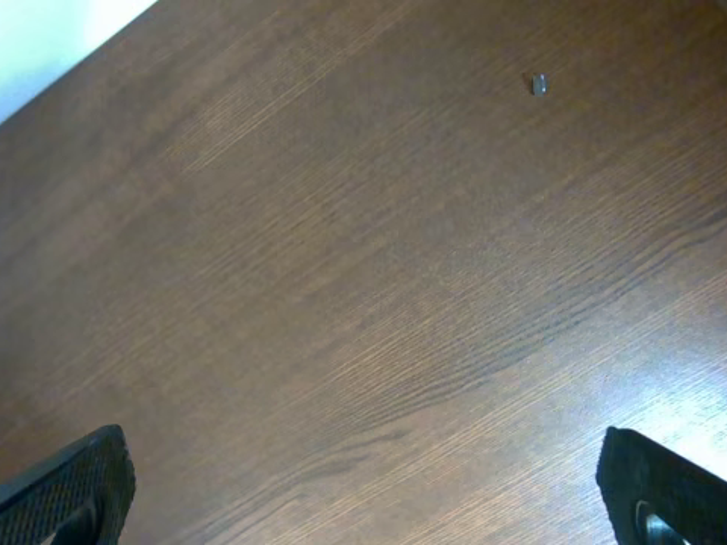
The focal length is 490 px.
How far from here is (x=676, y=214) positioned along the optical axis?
0.357 m

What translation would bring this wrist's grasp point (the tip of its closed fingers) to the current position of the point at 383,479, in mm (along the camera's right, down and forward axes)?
(15, 128, 290)

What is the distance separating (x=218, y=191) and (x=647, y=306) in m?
0.348

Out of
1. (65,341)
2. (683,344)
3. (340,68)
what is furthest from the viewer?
(65,341)

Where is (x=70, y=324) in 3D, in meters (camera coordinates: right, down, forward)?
(-0.256, 0.046, 0.430)

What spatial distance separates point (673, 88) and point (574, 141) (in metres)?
0.080

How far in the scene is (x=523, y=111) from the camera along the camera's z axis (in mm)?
376

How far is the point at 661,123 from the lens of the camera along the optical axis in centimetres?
36.0

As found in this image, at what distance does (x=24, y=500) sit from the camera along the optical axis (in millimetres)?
67

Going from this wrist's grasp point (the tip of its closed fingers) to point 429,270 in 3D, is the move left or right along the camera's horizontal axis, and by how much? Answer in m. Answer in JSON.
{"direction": "right", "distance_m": 0.051}

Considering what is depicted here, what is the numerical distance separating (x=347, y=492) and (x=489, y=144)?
29.6 centimetres

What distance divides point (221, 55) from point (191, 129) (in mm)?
68

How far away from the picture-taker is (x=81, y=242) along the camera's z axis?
430 mm

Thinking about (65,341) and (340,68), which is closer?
(340,68)

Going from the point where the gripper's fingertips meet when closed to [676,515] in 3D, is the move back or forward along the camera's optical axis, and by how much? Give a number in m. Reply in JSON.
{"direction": "back", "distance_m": 0.023}

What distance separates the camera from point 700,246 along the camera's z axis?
354 millimetres

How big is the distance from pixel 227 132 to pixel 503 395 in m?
0.308

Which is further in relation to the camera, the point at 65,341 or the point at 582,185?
the point at 65,341

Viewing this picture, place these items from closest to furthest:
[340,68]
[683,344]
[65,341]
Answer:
[683,344] → [340,68] → [65,341]

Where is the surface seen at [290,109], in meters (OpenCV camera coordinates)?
(-0.060, -0.134, 0.404)

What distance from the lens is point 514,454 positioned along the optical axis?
371 millimetres

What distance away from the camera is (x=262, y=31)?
40.9cm

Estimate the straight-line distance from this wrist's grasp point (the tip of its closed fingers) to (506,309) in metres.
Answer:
0.300

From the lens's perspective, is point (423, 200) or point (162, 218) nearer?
point (423, 200)

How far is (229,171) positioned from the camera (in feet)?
1.347

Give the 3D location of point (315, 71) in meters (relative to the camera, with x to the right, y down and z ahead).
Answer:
(-0.039, -0.164, 0.401)

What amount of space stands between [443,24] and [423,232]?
166 mm
